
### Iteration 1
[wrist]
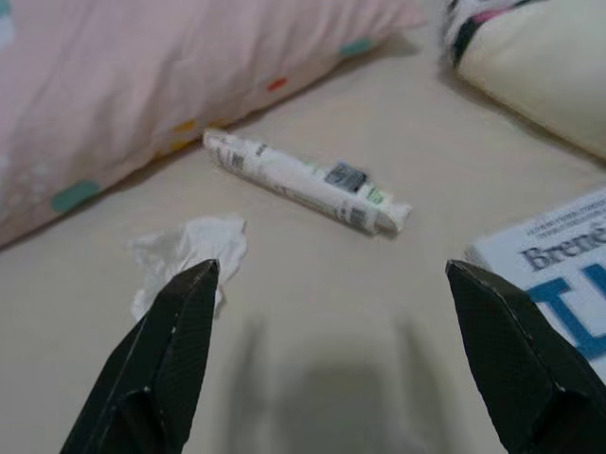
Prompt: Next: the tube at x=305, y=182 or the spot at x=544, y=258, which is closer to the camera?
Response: The spot at x=544, y=258, by the look of it.

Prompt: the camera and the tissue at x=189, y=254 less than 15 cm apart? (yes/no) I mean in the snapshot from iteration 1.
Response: no

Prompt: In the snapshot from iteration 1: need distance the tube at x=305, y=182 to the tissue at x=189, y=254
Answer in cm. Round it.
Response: About 8 cm.


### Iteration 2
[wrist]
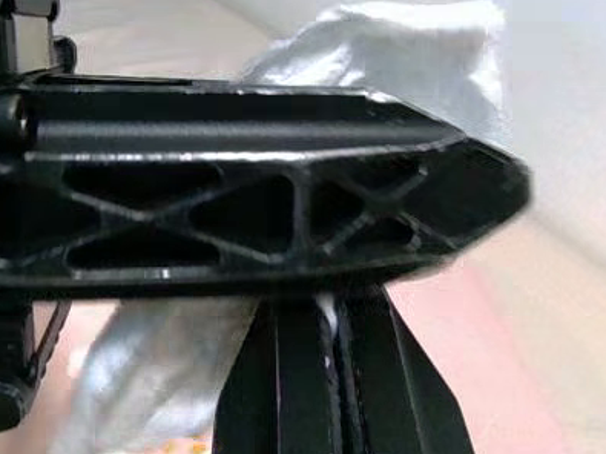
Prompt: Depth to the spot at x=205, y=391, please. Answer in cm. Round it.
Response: 10 cm, roughly.

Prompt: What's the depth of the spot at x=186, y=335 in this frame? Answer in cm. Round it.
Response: Depth: 10 cm.

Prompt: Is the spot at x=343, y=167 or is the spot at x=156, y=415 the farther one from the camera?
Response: The spot at x=156, y=415 sits farther back.


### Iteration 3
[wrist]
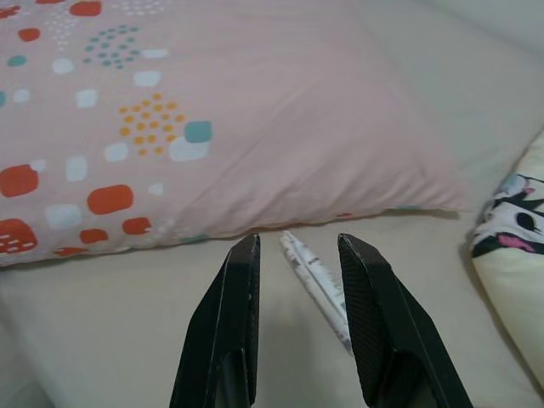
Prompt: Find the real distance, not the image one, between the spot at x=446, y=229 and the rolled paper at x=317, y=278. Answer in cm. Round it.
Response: About 17 cm.

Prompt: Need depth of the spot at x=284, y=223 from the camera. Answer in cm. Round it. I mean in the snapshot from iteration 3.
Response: Depth: 36 cm.

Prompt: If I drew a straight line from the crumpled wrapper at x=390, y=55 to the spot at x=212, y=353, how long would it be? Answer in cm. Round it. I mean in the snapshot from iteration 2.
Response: Close to 5 cm.


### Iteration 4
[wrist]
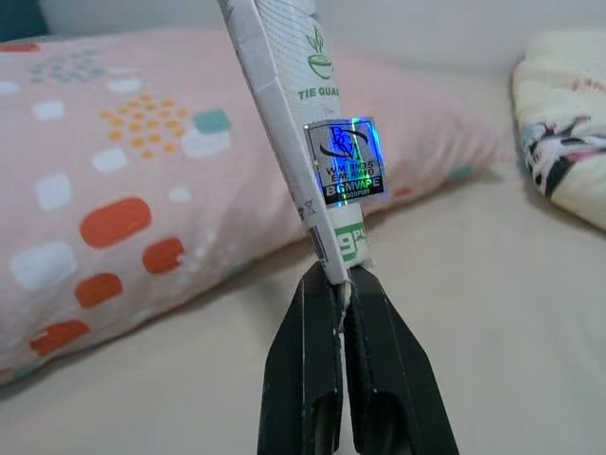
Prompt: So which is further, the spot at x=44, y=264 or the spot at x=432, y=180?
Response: Probably the spot at x=432, y=180.

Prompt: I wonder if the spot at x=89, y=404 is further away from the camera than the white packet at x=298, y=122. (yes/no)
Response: yes

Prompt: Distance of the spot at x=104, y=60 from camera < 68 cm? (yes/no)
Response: yes

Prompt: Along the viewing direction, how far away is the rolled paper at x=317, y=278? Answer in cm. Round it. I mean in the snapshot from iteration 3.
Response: I'd estimate 33 cm.

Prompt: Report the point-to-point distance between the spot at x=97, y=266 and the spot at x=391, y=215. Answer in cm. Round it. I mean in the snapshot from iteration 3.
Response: approx 32 cm


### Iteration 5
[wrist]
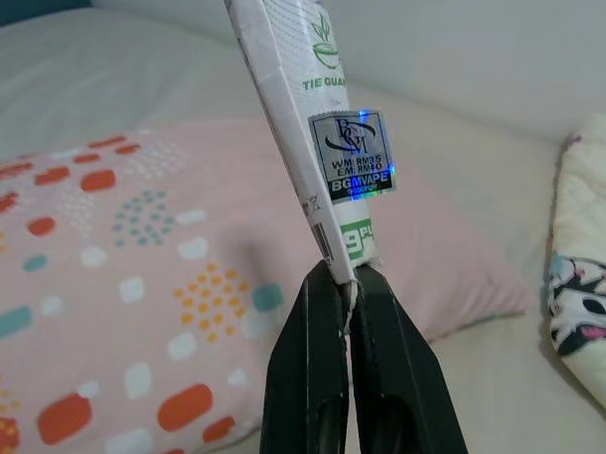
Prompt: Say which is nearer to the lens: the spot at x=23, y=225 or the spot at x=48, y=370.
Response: Going with the spot at x=48, y=370.

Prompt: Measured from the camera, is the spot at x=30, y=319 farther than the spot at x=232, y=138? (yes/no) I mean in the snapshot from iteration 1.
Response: no

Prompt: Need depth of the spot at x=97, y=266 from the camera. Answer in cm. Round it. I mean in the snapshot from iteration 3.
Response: Depth: 34 cm.

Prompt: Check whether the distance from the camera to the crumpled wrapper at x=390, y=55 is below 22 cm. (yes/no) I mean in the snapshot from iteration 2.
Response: yes

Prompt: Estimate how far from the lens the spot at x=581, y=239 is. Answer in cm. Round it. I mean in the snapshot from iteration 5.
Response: Around 49 cm.

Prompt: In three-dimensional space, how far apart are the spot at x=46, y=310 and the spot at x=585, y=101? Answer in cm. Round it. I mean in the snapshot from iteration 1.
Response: Approximately 34 cm.

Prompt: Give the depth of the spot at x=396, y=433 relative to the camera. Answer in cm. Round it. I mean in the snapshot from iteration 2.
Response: Roughly 7 cm.

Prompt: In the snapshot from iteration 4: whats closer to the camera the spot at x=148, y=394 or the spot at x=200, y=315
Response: That's the spot at x=148, y=394.

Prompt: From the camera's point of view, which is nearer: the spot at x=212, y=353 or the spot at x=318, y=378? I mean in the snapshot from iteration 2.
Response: The spot at x=318, y=378.

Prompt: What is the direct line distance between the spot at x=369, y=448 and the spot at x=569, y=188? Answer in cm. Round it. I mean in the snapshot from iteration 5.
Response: Estimated: 63 cm.

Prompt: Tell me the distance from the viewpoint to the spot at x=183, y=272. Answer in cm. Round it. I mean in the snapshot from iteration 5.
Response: I'd say 31 cm.

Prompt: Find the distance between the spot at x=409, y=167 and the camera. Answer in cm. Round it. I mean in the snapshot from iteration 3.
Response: Its depth is about 35 cm.

